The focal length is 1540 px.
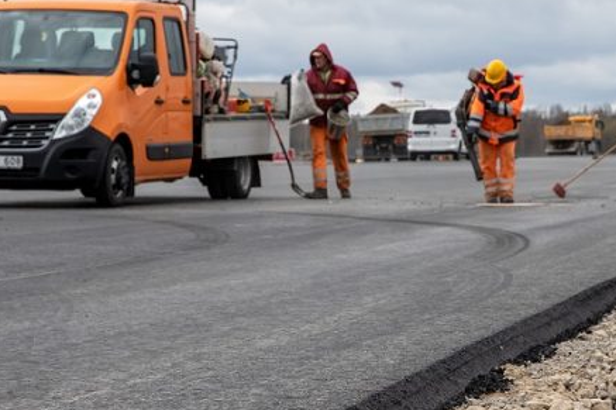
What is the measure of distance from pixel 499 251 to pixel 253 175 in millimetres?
10291

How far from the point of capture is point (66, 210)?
17.4 m

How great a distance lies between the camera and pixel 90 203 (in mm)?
18989

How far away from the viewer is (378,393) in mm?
5856

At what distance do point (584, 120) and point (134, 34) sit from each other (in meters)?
50.5

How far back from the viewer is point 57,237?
43.3ft

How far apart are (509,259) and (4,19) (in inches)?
364

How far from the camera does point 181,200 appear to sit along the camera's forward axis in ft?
67.7

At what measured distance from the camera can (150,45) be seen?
18.8 meters

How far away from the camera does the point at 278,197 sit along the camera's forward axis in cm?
2165

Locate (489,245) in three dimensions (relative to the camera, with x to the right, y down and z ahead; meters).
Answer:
(1.50, 0.34, 12.64)

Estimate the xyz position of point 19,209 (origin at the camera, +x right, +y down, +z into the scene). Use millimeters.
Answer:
(-3289, 52, 17719)

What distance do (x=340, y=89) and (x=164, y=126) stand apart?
9.27 feet

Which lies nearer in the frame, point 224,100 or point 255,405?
point 255,405

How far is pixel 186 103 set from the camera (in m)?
19.7

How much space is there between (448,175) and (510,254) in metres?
20.1

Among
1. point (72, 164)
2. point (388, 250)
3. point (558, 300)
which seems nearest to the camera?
point (558, 300)

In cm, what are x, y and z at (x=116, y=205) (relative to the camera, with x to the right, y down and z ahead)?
(-226, 0, 1830)

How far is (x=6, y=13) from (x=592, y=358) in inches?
502

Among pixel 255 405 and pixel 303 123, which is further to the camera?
pixel 303 123

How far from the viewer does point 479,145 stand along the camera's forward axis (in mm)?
20320

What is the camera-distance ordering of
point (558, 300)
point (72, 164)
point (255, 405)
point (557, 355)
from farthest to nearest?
point (72, 164), point (558, 300), point (557, 355), point (255, 405)

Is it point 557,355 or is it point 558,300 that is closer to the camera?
point 557,355
